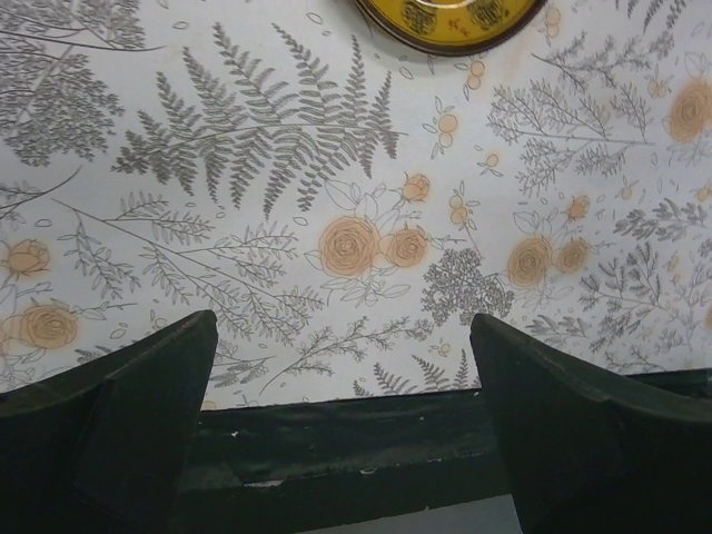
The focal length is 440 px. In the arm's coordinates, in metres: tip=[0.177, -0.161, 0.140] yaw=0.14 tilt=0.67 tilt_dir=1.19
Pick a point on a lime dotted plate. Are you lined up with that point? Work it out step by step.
Lime dotted plate: at (436, 27)
Going straight down, the gripper lands at: (269, 241)
Gap right in the image ≈ 0.095 m
Gap up in the image ≈ 0.118 m
Image right, in the arm's axes = (cos(yaw), sin(yaw)) = (cos(0.14), sin(0.14)) = (0.990, 0.140)
Image up, in the arm's axes = (-sin(yaw), cos(yaw)) = (-0.140, 0.990)
Move = gap right * image right + gap up * image up = 0.095 * (0.990, 0.140) + 0.118 * (-0.140, 0.990) = (0.078, 0.130) m
Goal = tip + move = (0.177, -0.161) + (0.078, 0.130) = (0.255, -0.031) m
Distance to move = sqrt(0.078^2 + 0.130^2) = 0.152 m
Lined up (within 0.02 m)? 0.152 >= 0.02, so no
